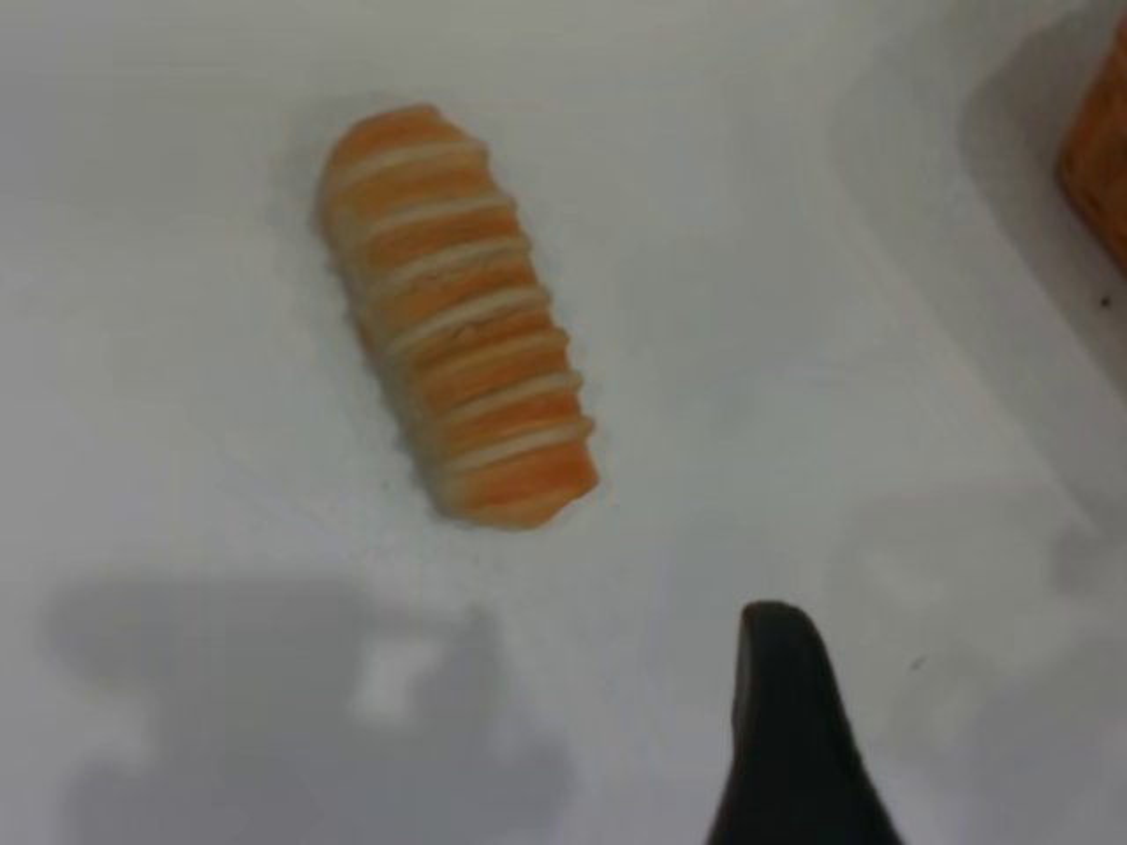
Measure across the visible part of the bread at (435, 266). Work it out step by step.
True span ≈ 12.0 cm
Opposite edges: (377, 116), (537, 526)
Span in pixels = sqrt((537 - 377)^2 + (526 - 116)^2) = 440 px
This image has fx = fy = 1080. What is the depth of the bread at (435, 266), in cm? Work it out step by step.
Distance from the camera = focal length * true span / span in pixels = 1080 * 12.0 / 440 = 29.5 cm
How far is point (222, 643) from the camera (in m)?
0.307
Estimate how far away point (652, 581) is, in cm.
34.2
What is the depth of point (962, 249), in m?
0.397
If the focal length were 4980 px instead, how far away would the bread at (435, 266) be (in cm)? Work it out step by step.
Distance from the camera = focal length * true span / span in pixels = 4980 * 12.0 / 440 = 135.8 cm
